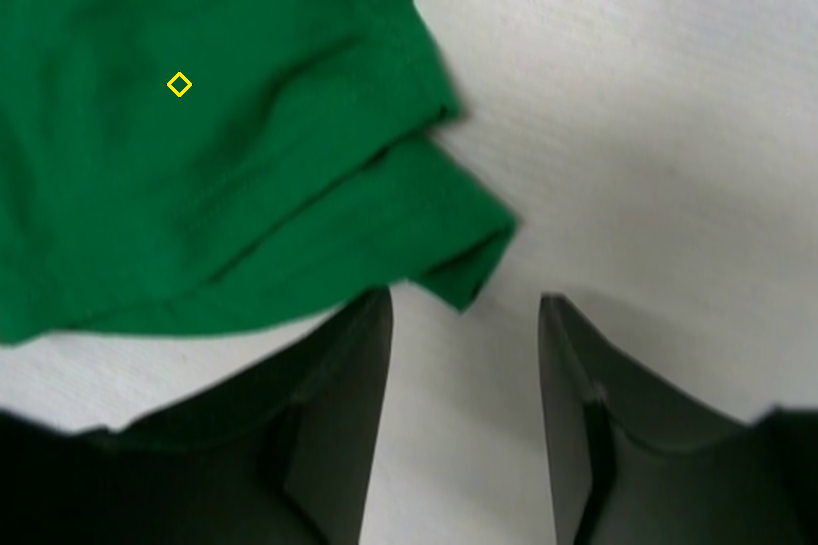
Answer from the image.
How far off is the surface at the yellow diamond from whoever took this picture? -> Seen from the camera, the surface at the yellow diamond lies at a depth of 17.2cm.
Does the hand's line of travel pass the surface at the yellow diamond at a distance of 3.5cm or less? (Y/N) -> N.
